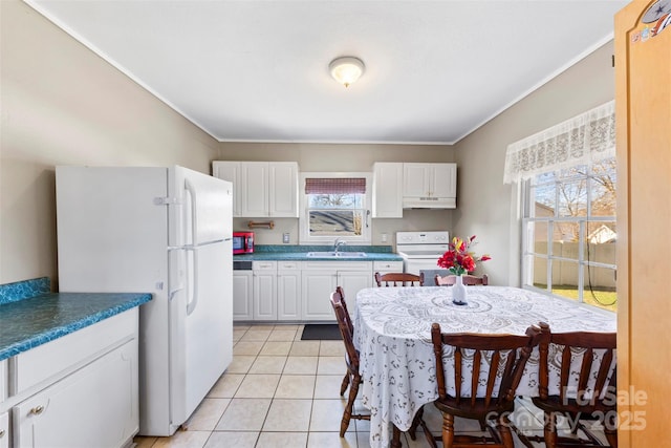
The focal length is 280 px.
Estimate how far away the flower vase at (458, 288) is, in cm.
192.3
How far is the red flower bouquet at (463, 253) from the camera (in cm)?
188.9
